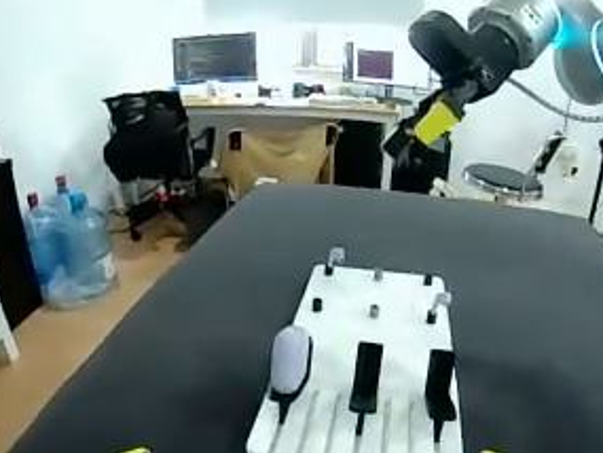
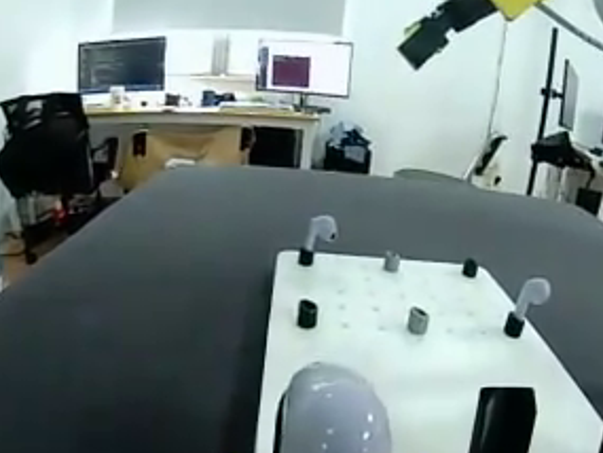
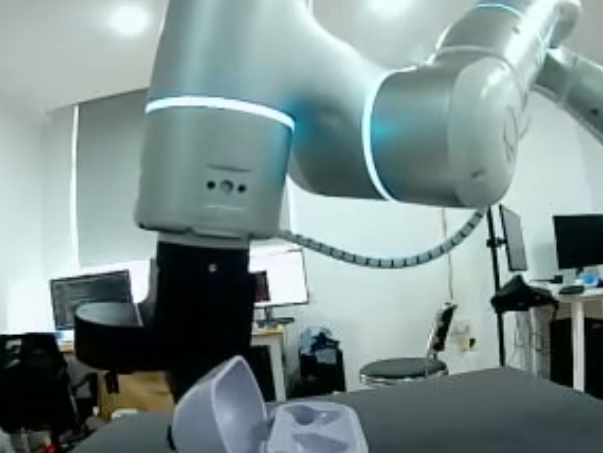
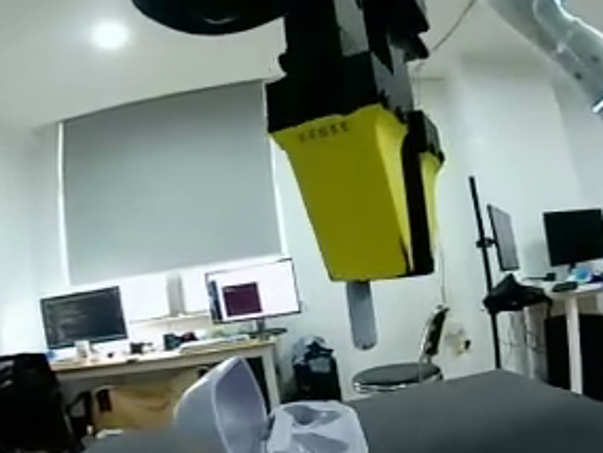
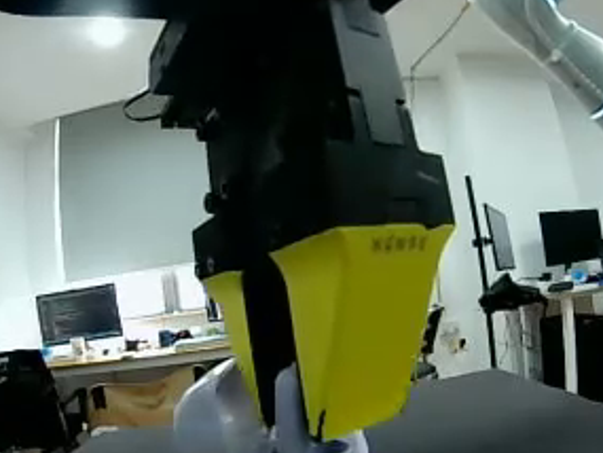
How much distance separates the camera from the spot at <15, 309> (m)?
about 2.508m

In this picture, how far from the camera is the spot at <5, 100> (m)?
about 2.406m

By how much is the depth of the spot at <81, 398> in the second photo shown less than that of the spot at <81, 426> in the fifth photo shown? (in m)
1.712m

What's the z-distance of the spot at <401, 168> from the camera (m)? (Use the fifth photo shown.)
about 0.068m

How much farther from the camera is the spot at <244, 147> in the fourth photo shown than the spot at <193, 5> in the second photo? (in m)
0.448m

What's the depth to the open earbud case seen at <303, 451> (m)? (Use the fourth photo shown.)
about 0.090m

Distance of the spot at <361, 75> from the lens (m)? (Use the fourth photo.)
about 0.089m

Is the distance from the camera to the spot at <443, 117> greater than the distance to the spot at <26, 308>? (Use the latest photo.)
yes

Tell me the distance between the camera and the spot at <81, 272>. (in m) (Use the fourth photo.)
about 2.809m

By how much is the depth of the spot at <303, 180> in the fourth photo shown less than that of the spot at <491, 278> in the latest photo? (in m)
2.622m

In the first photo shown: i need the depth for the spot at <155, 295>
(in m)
about 0.503m

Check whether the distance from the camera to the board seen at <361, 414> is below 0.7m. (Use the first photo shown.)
yes

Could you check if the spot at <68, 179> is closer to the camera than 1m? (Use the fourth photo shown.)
no

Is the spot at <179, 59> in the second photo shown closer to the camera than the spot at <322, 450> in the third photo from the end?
no

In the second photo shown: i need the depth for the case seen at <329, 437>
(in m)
about 0.080m

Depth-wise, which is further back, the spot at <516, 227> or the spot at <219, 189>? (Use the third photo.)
the spot at <516, 227>

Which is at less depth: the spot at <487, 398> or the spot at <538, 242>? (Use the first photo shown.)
the spot at <487, 398>

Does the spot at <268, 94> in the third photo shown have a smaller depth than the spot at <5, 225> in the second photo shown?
yes

